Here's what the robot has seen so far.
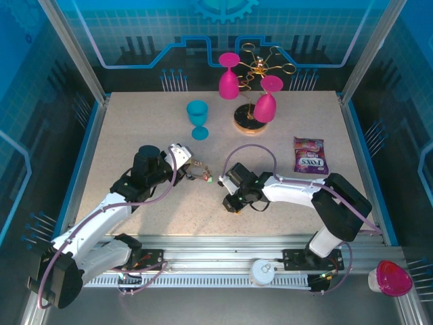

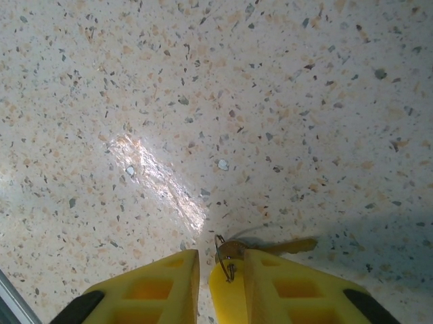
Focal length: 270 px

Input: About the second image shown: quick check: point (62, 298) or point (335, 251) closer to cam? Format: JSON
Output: {"result": "point (335, 251)"}
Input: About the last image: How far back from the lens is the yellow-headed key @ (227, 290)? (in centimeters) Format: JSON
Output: {"result_cm": 9.6}
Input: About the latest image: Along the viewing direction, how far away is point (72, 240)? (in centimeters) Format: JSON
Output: {"result_cm": 12.6}
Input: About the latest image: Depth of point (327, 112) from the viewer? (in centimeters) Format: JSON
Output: {"result_cm": 9.2}
